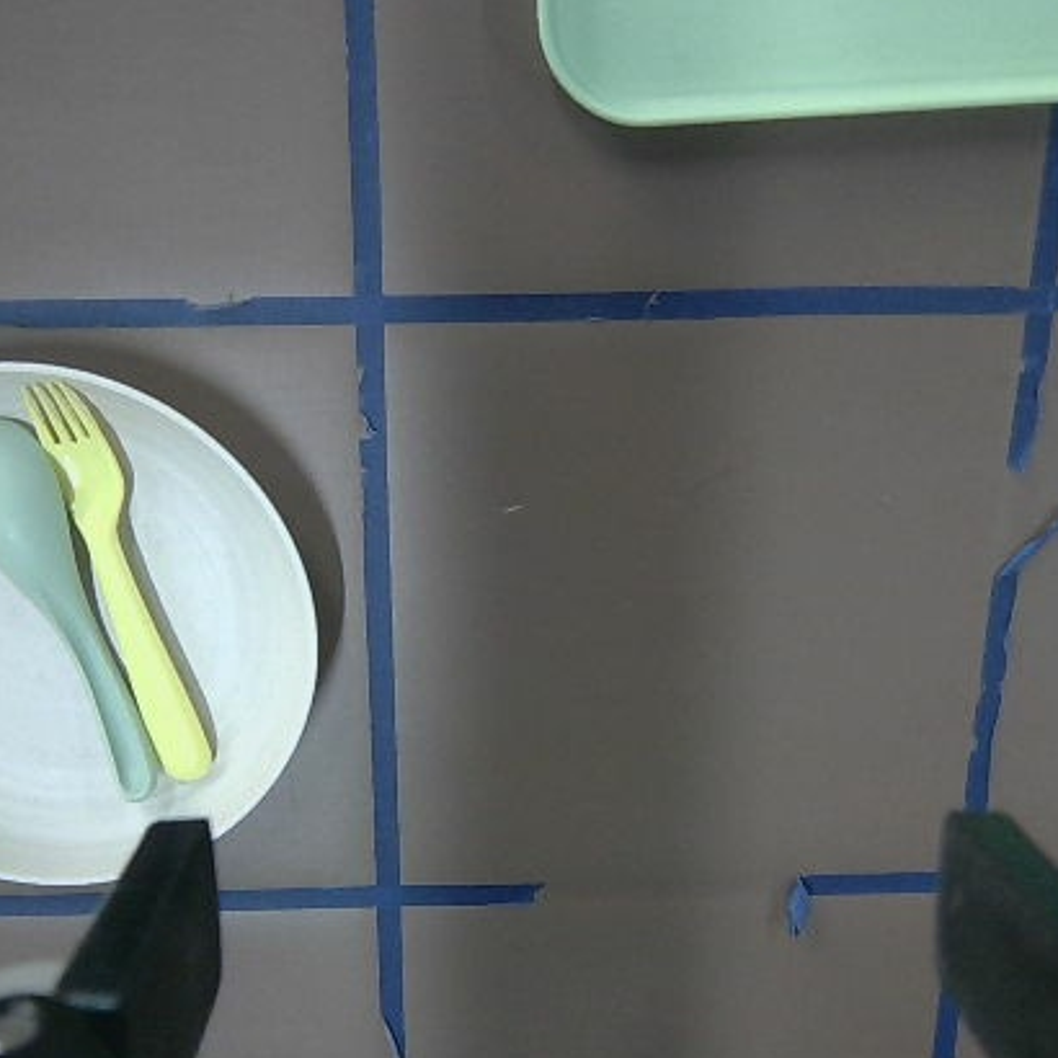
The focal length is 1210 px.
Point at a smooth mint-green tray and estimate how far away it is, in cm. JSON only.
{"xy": [664, 27], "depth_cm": 39.9}
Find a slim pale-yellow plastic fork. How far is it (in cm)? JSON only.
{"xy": [68, 432], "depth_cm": 42.4}
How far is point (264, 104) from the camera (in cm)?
40.5
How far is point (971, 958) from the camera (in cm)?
13.4
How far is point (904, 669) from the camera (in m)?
0.469
